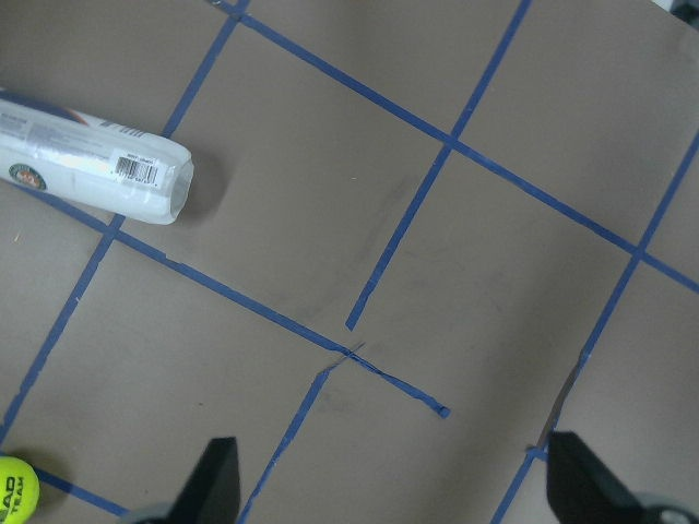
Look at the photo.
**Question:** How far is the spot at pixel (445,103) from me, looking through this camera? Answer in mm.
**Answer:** About 513 mm

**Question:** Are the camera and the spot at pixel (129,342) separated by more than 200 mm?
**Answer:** Yes

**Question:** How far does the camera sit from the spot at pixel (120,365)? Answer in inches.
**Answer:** About 19.2 in

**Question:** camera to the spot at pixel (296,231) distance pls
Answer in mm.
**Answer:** About 502 mm

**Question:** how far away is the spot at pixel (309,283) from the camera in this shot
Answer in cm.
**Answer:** About 50.5 cm

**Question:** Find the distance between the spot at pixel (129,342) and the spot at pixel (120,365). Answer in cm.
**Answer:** About 2.4 cm

